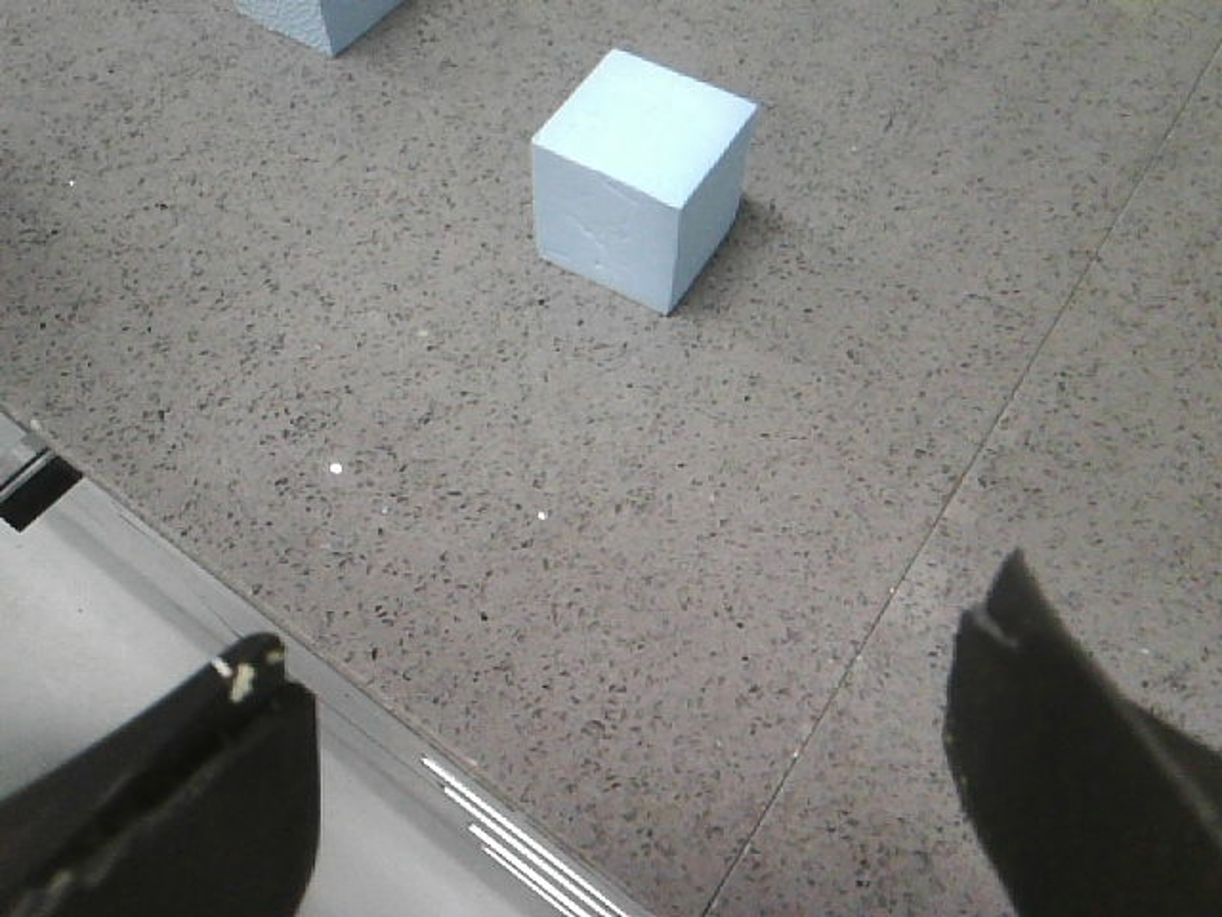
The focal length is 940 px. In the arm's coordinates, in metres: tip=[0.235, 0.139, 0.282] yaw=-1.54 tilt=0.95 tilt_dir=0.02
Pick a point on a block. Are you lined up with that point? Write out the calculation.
Block: pixel (638, 161)
Going straight down, the gripper lands at: (618, 904)
Error right in the picture ≈ 0.010 m
Error up in the picture ≈ 0.219 m
Picture right, in the arm's axes = (cos(yaw), sin(yaw)) = (cos(-1.54), sin(-1.54)) = (0.031, -1.000)
Picture up, in the arm's axes = (-sin(yaw), cos(yaw)) = (1.000, 0.031)
Move = error right × picture right + error up × picture up = 0.010 × (0.031, -1.000) + 0.219 × (1.000, 0.031) = (0.219, -0.003) m
Goal = tip + move = (0.235, 0.139) + (0.219, -0.003) = (0.454, 0.136) m
Distance to move = √(0.219² + (-0.003)²) = 0.219 m
Lined up (within 0.02 m)? 0.219 ≥ 0.02, so no
